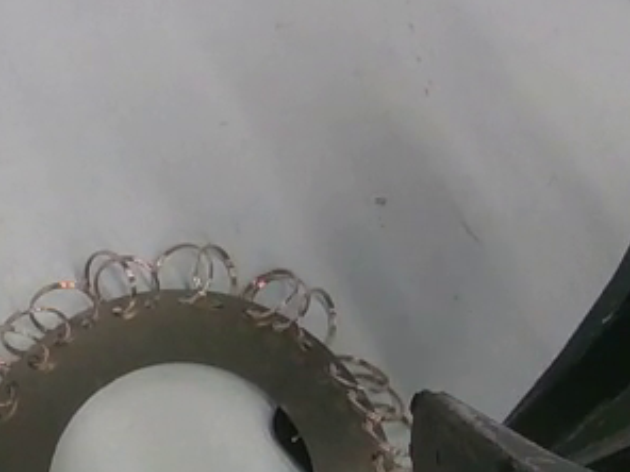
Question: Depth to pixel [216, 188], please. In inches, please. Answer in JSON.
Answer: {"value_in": 12.6}

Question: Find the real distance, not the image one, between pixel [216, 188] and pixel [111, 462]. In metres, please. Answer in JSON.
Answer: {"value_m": 0.112}

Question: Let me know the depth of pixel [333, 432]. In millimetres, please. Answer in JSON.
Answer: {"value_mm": 287}

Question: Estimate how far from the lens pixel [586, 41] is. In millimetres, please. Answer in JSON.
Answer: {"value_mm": 399}

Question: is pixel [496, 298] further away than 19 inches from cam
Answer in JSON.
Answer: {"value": false}

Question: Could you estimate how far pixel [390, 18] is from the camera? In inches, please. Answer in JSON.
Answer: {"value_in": 14.9}

